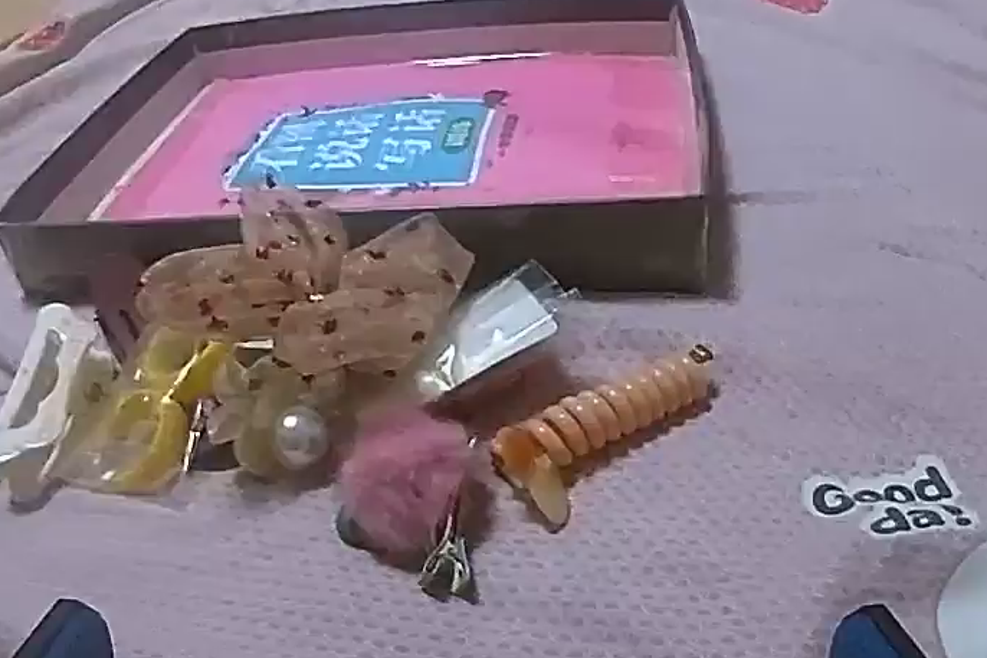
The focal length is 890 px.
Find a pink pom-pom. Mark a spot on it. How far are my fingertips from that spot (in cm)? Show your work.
Where the fingertips would meet: at (478, 612), depth ≈ 12.9 cm
Pink pom-pom: at (403, 471), depth ≈ 23.7 cm
Ahead = object depth - fingertip depth = 23.7 - 12.9 = 10.8 cm
Right of the fingertips ≈ -1.9 cm
Down from the fingertips ≈ -0.9 cm
Distance = √(ahead² + right² + down²) = √(10.8² + (-1.9)² + (-0.9)²) = 11.0 cm
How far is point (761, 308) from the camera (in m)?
0.302
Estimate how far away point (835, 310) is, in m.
0.295
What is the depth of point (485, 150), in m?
0.403
